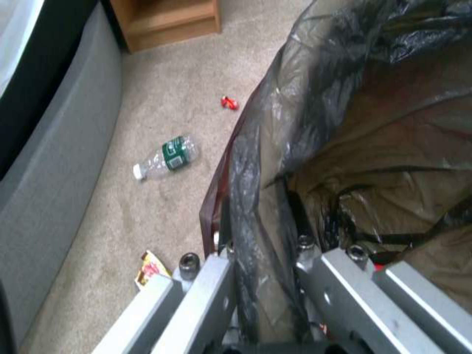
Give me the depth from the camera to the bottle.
0.686 m
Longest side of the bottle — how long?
0.187 m
